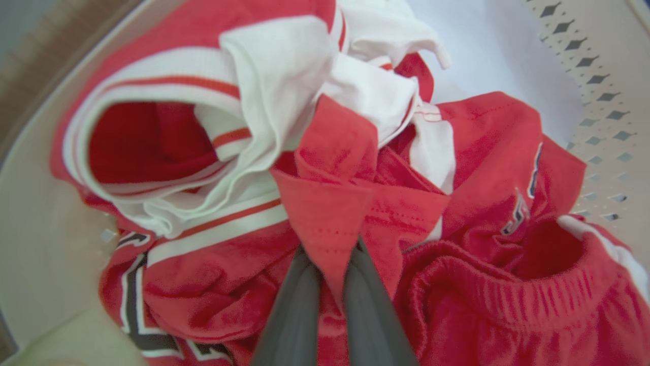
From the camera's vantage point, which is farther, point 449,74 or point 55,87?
point 55,87

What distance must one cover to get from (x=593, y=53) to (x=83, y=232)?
384 mm

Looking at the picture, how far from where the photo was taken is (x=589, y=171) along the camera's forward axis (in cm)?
15.6

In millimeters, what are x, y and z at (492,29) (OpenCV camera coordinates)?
(108, -107, 154)

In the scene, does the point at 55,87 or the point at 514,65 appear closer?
the point at 514,65

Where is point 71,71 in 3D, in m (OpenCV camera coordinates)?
(-0.215, -0.103, 0.196)

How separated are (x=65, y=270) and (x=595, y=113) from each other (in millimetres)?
421

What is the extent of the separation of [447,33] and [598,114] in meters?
0.109

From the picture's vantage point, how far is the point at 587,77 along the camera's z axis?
0.462ft

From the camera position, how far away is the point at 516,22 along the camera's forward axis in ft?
0.485

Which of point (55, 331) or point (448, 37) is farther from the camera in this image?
point (55, 331)

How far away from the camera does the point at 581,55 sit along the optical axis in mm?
136

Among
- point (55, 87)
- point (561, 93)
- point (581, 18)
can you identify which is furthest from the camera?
point (55, 87)

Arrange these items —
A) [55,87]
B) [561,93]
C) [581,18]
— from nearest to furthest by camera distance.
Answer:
[581,18], [561,93], [55,87]

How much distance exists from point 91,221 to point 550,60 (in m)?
0.362

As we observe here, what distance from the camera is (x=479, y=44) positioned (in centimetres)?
15.9

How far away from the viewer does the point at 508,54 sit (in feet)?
0.517

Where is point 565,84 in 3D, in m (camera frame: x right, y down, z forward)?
(0.156, -0.071, 0.152)

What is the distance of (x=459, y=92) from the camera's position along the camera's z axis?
165 mm

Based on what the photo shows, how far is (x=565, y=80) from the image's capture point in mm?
151

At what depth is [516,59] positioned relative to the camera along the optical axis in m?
0.158
